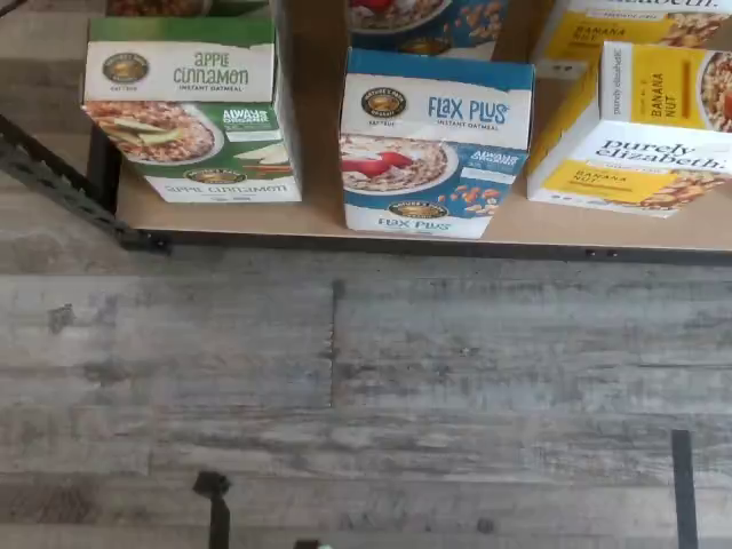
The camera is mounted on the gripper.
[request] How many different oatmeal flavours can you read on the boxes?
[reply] There are three different flavours.
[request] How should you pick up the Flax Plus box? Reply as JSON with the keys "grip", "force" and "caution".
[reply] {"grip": "opposite sides of the box", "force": "gentle", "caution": "avoid crushing the cardboard or knocking the boxes nearby"}
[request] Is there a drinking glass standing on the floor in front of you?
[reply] No, there isn't.
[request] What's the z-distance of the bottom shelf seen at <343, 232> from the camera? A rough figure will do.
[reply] 64 centimetres
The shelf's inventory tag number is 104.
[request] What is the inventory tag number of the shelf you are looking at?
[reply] The shelf's inventory tag number is 104.
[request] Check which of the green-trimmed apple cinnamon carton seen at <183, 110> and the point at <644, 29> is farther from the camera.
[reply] the point at <644, 29>
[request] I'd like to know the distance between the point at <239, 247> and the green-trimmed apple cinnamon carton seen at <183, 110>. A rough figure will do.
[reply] 28 centimetres
